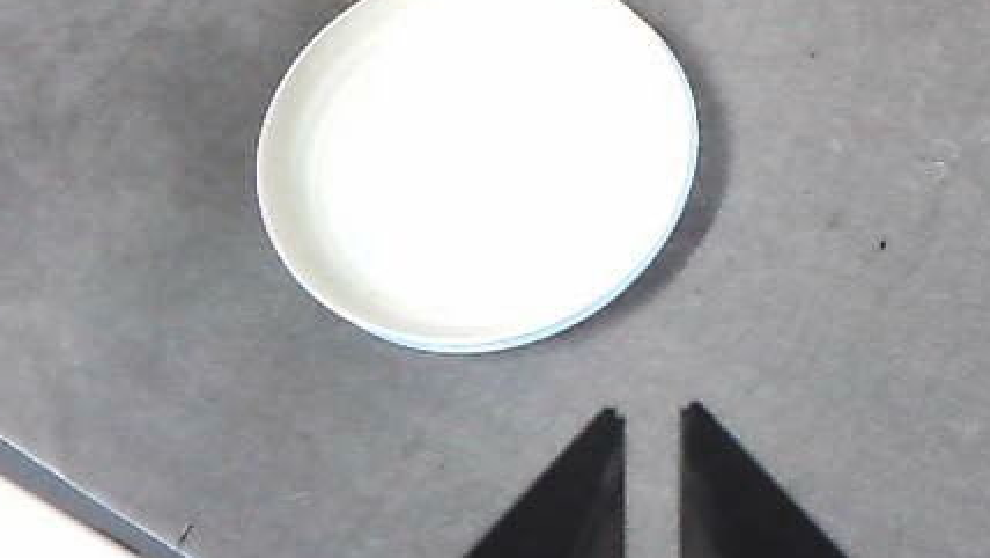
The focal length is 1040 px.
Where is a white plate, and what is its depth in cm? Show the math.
Position in the image: (477, 142)
Edges: (327, 305), (626, 6)
Apparent size = √((626 − 327)² + (305 − 6)²) = 423 px
Real size ≈ 20.0 cm
Distance from the camera = focal length × real size ÷ apparent size = 1040 × 20.0 ÷ 423 = 49.2 cm
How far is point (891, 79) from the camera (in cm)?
50.6
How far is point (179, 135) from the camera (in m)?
0.549
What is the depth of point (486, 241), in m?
0.483
